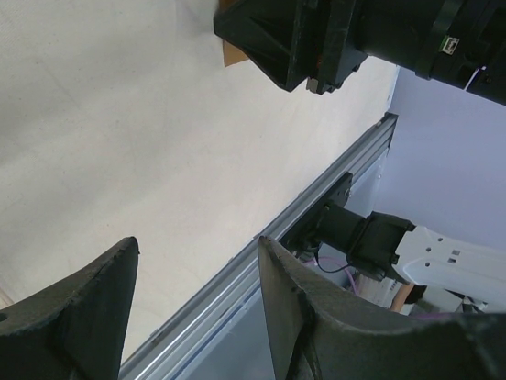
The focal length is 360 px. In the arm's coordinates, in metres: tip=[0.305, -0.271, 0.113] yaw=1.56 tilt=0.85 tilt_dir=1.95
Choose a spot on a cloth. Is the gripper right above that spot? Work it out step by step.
Cloth: at (87, 122)
Spot straight below the gripper: (78, 161)
Error right in the picture ≈ 0.009 m
Error up in the picture ≈ 0.021 m
Picture right, in the arm's axes = (cos(yaw), sin(yaw)) = (cos(1.56), sin(1.56)) = (0.011, 1.000)
Picture up, in the arm's axes = (-sin(yaw), cos(yaw)) = (-1.000, 0.011)
Move = error right × picture right + error up × picture up = 0.009 × (0.011, 1.000) + 0.021 × (-1.000, 0.011) = (-0.021, 0.009) m
Target = tip + move = (0.305, -0.271) + (-0.021, 0.009) = (0.284, -0.262) m
Distance to move = √((-0.021)² + 0.009²) = 0.023 m
Lined up (within 0.02 m)? 0.023 ≥ 0.02, so no
